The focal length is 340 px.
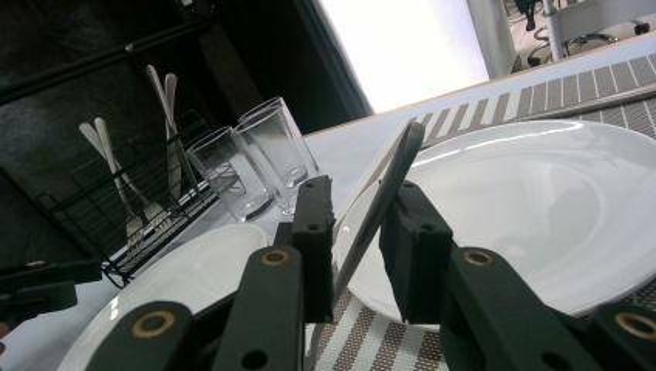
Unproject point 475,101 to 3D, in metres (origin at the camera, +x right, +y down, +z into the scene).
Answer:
(0.180, -0.101, 0.403)

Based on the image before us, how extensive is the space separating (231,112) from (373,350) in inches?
62.77

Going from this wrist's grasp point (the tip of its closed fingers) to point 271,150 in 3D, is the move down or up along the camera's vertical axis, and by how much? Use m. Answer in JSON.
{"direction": "up", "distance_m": 0.042}

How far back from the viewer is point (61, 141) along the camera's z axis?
110.8cm

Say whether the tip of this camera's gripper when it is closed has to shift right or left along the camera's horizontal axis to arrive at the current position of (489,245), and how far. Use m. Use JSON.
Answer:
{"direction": "right", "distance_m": 0.089}

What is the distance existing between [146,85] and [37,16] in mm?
354

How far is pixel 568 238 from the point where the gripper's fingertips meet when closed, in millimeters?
138

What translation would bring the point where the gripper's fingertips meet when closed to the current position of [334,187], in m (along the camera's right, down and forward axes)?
(0.001, -0.005, 0.273)

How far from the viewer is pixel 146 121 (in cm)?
128.7

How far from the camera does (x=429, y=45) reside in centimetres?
172.6

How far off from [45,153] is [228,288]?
1149mm

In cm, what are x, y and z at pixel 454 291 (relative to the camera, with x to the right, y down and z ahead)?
(2.6, 2.2, 6.9)

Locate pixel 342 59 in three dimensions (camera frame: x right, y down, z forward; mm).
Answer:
(97, -742, 1982)

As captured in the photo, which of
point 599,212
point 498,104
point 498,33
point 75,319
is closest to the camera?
point 599,212

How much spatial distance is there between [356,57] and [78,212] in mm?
1558

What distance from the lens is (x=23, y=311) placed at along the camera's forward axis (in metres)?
0.285

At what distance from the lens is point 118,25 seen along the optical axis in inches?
48.85

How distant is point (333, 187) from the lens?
38.7 cm

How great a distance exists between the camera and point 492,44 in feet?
5.857

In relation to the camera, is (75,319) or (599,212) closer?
(599,212)

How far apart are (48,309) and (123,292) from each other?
0.229ft

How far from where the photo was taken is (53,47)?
1097 millimetres

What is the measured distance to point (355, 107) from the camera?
2.035 metres

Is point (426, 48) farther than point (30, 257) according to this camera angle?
Yes

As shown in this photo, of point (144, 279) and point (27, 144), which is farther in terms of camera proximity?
point (27, 144)

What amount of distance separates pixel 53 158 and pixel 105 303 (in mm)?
952

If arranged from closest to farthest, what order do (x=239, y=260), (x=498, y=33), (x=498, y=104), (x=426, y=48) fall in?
(x=239, y=260) → (x=498, y=104) → (x=426, y=48) → (x=498, y=33)
